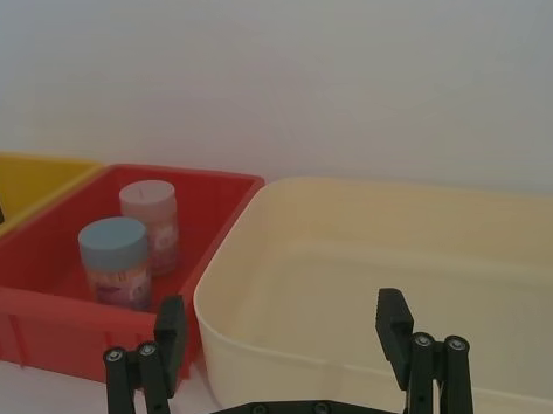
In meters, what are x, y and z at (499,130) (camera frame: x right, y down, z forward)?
(0.223, -0.077, 0.464)

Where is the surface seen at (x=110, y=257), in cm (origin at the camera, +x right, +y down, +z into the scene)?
(-11.8, 3.6, 32.2)

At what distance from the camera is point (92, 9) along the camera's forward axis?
49.1cm

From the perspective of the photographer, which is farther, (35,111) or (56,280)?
(35,111)

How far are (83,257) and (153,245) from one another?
78 millimetres

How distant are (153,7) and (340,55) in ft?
0.67

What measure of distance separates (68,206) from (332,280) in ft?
0.82

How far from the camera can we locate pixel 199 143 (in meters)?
0.53

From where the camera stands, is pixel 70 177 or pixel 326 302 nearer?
pixel 326 302

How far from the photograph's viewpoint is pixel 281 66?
1.573 ft

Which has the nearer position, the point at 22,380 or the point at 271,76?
the point at 22,380

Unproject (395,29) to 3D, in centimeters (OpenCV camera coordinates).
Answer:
(11.5, -17.1, 44.4)

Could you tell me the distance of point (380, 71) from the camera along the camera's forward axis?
0.46 metres

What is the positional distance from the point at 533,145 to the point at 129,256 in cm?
39.9

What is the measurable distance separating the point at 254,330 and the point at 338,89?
0.856ft

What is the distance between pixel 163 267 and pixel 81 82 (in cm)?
26.1

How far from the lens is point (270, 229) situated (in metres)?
0.44

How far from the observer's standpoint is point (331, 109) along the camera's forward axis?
1.605 ft

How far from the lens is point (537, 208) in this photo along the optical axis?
418 millimetres

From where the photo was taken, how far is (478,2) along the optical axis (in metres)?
0.42

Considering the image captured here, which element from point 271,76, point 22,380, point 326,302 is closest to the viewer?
point 22,380

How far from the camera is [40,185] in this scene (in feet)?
1.67

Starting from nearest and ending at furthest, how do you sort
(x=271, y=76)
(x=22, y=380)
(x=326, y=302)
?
1. (x=22, y=380)
2. (x=326, y=302)
3. (x=271, y=76)
